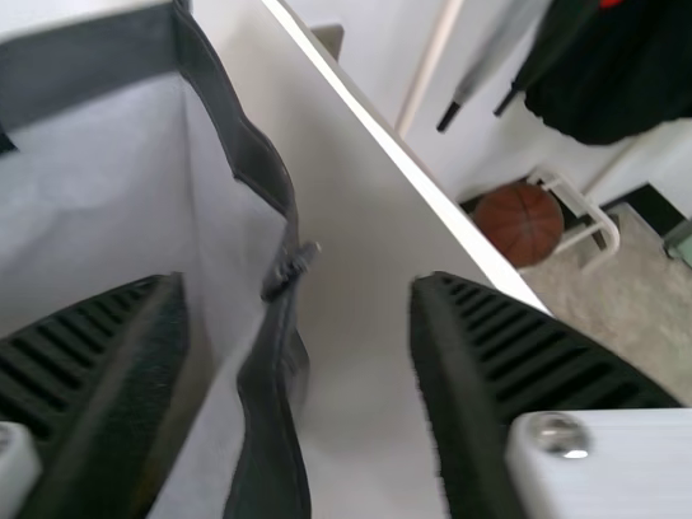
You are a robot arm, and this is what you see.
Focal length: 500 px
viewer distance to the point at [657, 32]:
90 centimeters
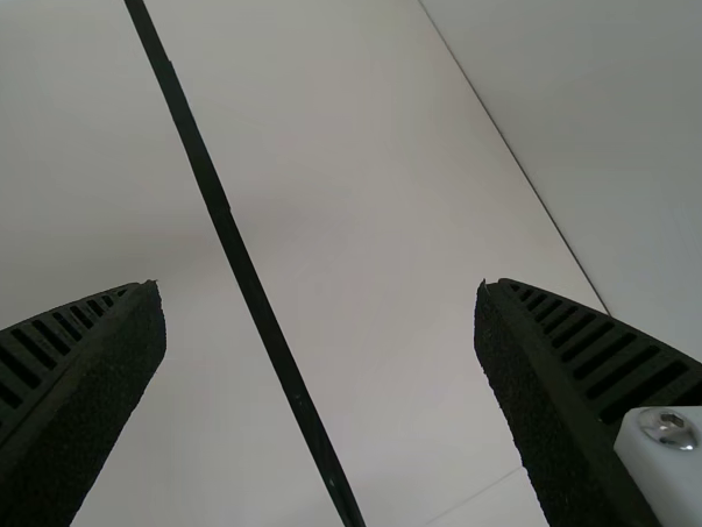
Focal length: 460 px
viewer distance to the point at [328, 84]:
49 centimeters
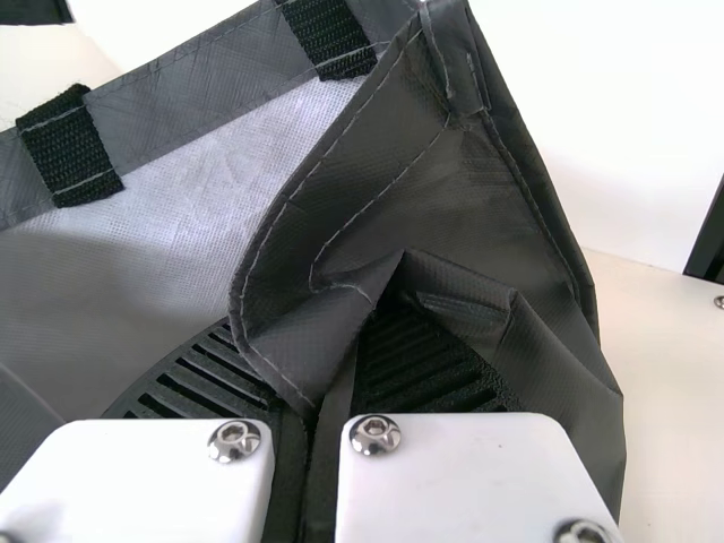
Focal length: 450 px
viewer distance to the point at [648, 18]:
27 centimeters
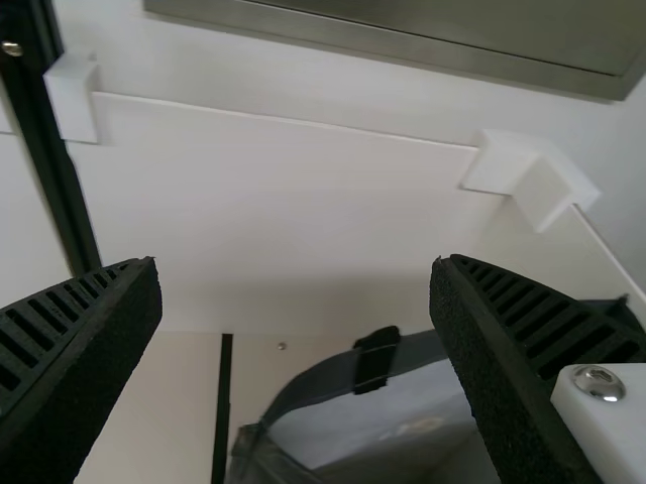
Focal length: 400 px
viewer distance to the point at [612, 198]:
75 centimeters
